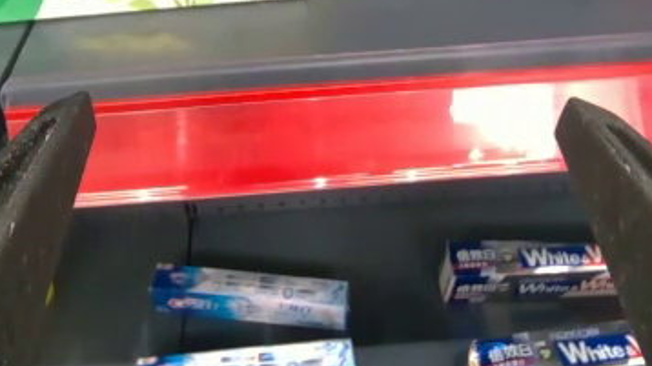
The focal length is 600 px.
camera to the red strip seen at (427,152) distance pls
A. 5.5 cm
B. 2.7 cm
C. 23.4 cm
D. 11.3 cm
C.
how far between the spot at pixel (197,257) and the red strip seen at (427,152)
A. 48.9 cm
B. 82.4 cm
A.
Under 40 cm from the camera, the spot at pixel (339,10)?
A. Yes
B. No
A.
